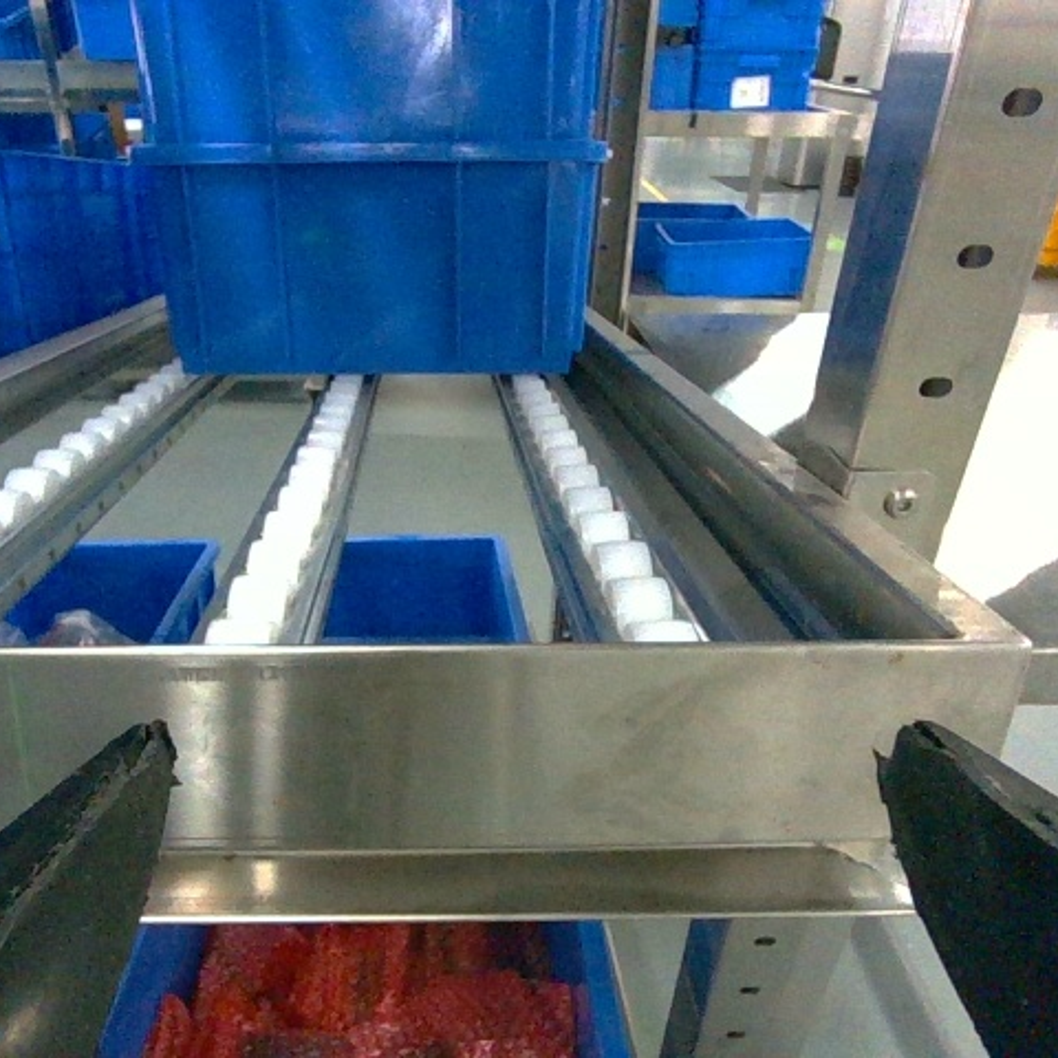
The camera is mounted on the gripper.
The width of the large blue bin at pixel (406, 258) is 16.1 centimeters.
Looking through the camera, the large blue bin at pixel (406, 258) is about 65.5 centimeters away.
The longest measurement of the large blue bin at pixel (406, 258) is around 31.7 centimeters.
